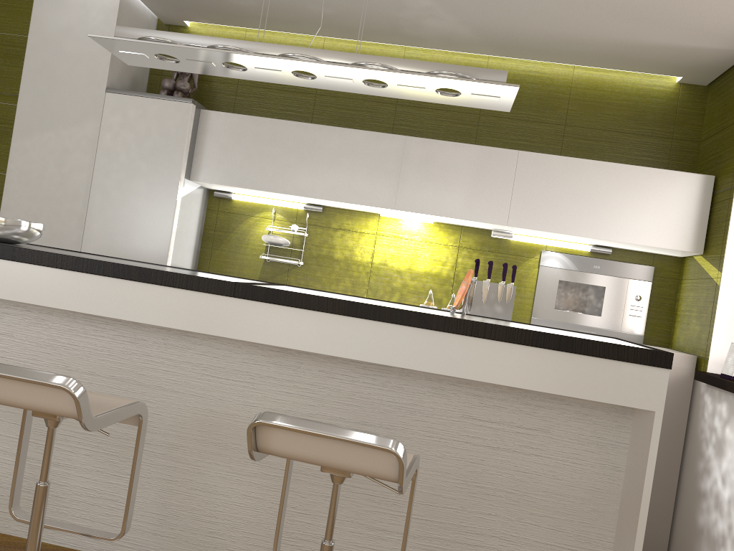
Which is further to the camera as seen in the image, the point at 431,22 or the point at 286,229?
the point at 286,229

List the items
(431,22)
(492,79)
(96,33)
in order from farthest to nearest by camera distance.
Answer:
(96,33), (431,22), (492,79)

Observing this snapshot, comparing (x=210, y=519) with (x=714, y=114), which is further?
(x=714, y=114)

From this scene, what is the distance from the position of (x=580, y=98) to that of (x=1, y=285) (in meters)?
3.26

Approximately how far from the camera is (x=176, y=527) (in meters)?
2.43

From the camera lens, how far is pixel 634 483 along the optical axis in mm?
2144

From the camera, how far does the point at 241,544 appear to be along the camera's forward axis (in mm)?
2402

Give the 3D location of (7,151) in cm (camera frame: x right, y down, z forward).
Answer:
(-214, -74, 378)

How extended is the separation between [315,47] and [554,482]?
3.00 metres

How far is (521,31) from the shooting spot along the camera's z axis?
3.44 m

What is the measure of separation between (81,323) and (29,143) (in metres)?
1.83

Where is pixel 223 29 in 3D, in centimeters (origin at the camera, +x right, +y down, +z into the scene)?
(-93, -160, 414)

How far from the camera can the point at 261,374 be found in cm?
241

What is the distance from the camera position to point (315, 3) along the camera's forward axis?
11.5ft

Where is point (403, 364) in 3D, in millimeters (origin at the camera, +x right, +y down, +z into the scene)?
(122, 301, 2146)

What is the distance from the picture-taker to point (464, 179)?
3606 mm

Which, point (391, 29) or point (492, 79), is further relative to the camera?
point (391, 29)

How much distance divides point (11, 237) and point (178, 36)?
1063 millimetres

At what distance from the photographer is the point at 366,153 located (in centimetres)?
367

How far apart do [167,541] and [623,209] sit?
2793mm

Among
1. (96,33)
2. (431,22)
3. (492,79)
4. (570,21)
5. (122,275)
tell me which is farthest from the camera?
(96,33)

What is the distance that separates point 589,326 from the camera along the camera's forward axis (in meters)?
3.82

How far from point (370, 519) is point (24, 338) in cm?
153
